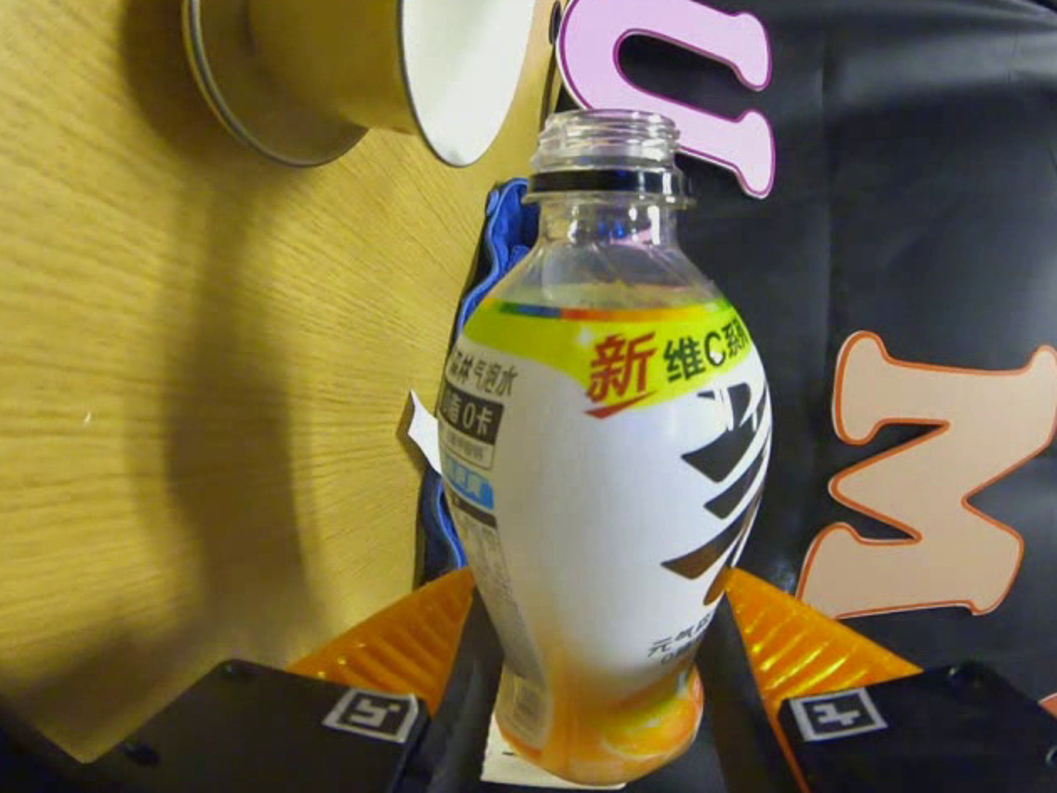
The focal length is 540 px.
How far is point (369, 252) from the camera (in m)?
0.233
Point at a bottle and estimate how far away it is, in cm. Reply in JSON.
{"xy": [603, 401], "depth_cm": 7.5}
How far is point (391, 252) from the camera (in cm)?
25.6
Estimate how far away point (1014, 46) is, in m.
0.589
